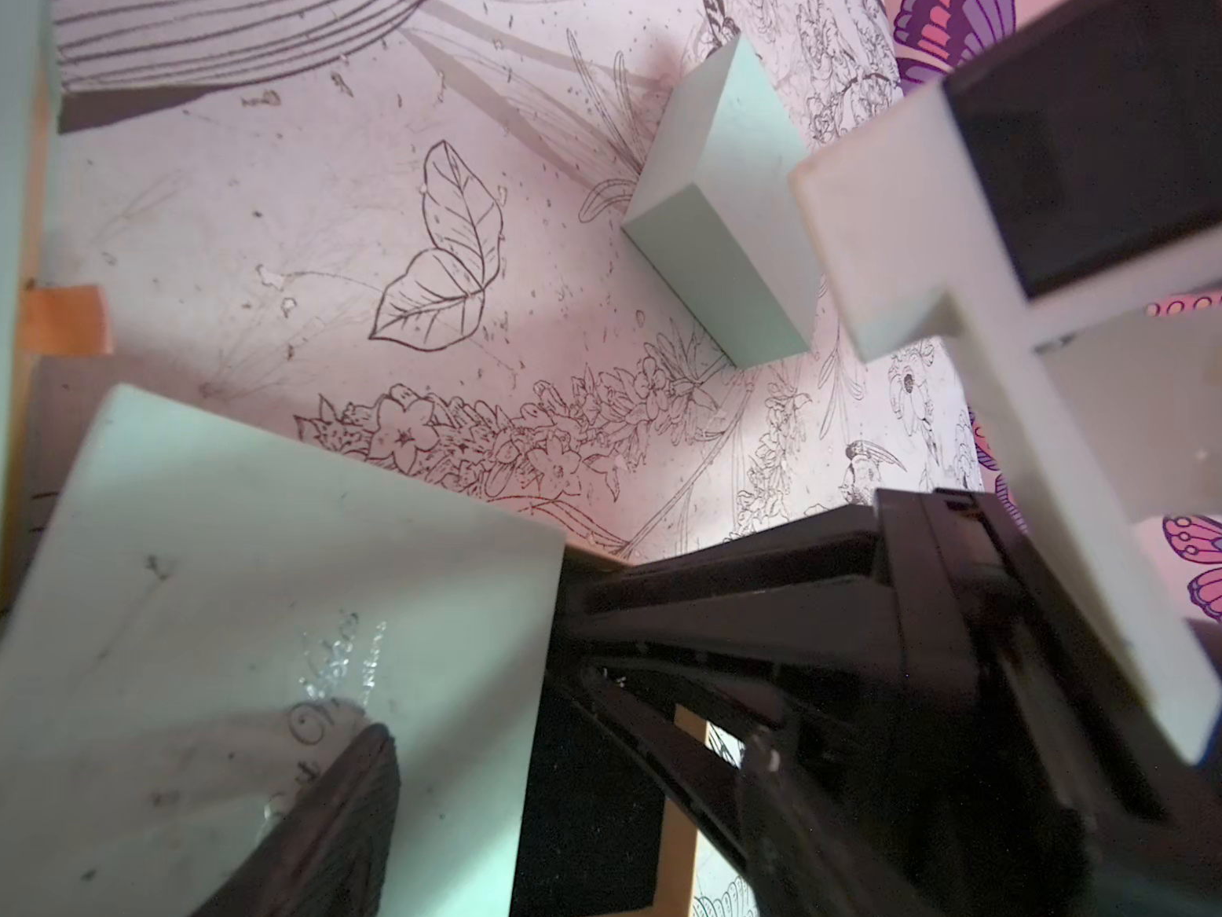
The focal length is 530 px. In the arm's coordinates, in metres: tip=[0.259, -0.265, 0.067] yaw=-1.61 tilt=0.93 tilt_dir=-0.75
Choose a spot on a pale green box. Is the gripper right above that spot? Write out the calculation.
Pale green box: at (713, 223)
Where the gripper would land: (497, 729)
Offset right in the image ~ 0.089 m
Offset up in the image ~ 0.149 m
Image right, in the arm's axes = (cos(yaw), sin(yaw)) = (cos(-1.61), sin(-1.61)) = (-0.039, -0.999)
Image up, in the arm's axes = (-sin(yaw), cos(yaw)) = (0.999, -0.039)
Move = offset right * image right + offset up * image up = 0.089 * (-0.039, -0.999) + 0.149 * (0.999, -0.039) = (0.145, -0.095) m
New position = tip + move = (0.259, -0.265) + (0.145, -0.095) = (0.404, -0.360) m
Distance to move = sqrt(0.145**2 + (-0.095)**2) = 0.173 m
Lined up (within 0.02 m)? 0.173 >= 0.02, so no
